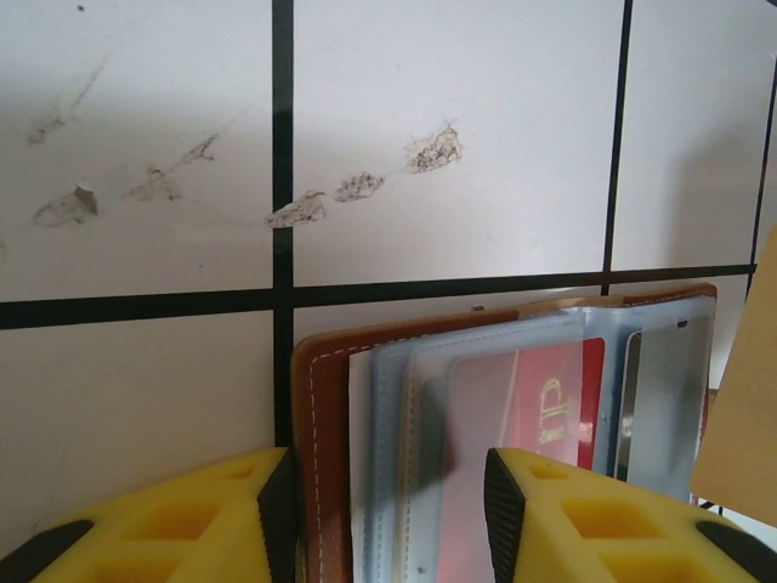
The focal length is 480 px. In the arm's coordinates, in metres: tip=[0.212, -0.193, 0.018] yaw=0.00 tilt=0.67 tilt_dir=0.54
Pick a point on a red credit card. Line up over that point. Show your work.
Red credit card: pixel (546, 401)
Where the gripper would land: (393, 469)
Gap right in the image ≈ 0.043 m
Gap up in the image ≈ 0.005 m
Image right, in the arm's axes = (cos(yaw), sin(yaw)) = (cos(0.00), sin(0.00)) = (1.000, 0.000)
Image up, in the arm's axes = (-sin(yaw), cos(yaw)) = (0.000, 1.000)
Move = gap right * image right + gap up * image up = 0.043 * (1.000, 0.000) + 0.005 * (0.000, 1.000) = (0.043, 0.005) m
New position = tip + move = (0.212, -0.193) + (0.043, 0.005) = (0.255, -0.188) m
Length of the move = sqrt(0.043^2 + 0.005^2) = 0.043 m
Lined up before moving (within 0.02 m)? 0.043 >= 0.02, so no
